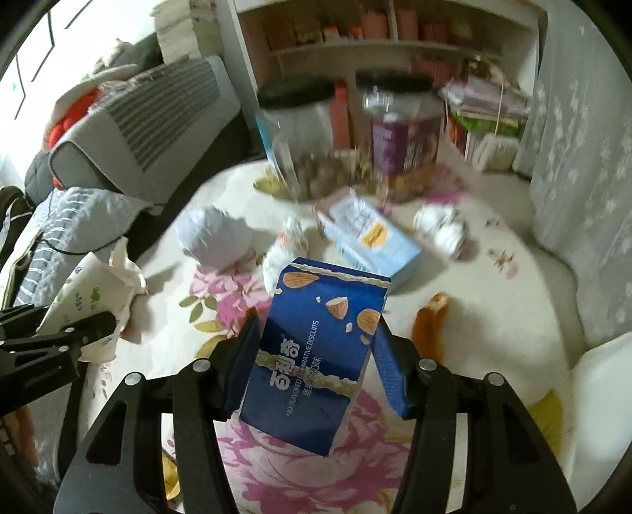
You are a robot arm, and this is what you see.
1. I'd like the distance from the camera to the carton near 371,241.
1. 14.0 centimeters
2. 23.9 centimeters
2
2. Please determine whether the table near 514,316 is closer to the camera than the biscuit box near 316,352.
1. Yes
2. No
2
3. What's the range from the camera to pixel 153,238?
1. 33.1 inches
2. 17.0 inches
2
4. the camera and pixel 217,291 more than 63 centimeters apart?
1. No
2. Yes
1
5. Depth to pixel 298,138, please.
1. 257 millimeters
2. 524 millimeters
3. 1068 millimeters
1
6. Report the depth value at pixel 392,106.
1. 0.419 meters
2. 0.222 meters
2
